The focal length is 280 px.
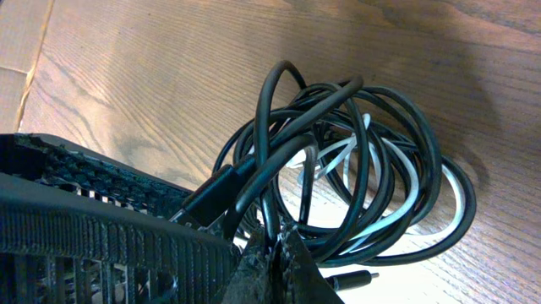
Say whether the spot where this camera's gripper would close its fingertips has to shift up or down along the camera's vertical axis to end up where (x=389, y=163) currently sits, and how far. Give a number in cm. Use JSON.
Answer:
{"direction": "up", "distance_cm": 2.8}

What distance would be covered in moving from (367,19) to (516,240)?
0.161 meters

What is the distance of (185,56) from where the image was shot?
31.6cm

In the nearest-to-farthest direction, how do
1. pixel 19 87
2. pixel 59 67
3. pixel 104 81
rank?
pixel 104 81
pixel 59 67
pixel 19 87

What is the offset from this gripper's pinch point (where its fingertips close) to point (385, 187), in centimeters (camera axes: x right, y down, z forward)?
(5.8, -1.7, 3.9)

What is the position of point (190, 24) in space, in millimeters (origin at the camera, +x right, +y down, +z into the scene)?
(-90, -147, 317)

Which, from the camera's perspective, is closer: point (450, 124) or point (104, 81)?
point (450, 124)

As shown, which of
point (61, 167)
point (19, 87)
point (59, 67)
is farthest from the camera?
point (19, 87)

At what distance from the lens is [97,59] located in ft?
1.504

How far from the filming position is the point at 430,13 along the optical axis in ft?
0.562

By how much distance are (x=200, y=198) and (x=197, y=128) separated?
7.75 inches

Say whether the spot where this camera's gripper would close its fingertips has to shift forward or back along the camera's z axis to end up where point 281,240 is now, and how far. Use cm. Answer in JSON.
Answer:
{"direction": "back", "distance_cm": 1.7}

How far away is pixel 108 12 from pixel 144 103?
0.221 metres

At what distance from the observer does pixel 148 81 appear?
357 mm

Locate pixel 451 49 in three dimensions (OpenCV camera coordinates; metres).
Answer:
(0.110, -0.061, 0.163)

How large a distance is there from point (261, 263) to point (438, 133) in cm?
14.6

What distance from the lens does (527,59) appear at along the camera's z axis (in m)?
0.143

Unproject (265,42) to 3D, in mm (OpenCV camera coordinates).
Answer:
(-3, -98, 249)

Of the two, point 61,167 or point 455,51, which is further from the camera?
point 455,51

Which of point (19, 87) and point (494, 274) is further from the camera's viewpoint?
point (19, 87)

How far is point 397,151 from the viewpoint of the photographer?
0.490ft

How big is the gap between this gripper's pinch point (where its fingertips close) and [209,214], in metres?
0.027

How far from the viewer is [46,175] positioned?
0.317 ft

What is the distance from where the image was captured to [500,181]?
144mm

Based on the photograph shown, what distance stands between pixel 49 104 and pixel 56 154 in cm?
62.6

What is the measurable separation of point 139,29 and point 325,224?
370 millimetres

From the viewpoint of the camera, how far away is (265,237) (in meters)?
0.084
